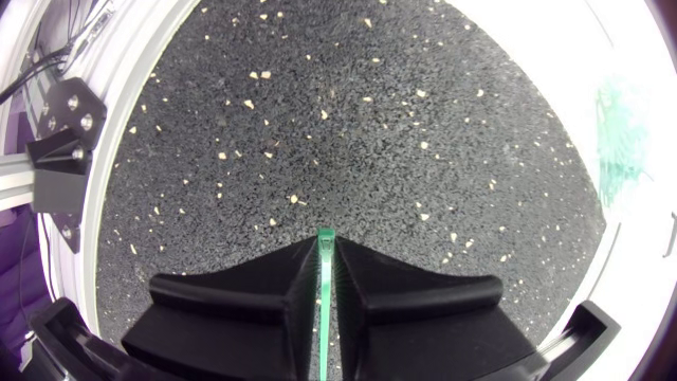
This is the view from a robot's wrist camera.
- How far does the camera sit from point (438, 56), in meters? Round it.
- It's roughly 0.15 m from the lens.
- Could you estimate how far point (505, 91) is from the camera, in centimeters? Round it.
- That's 15 cm.
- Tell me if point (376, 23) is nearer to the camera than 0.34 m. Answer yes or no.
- yes
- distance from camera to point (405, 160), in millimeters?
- Roughly 155 mm from the viewpoint.
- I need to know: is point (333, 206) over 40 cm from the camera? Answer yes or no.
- no
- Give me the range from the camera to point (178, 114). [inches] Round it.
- Roughly 6 in from the viewpoint.
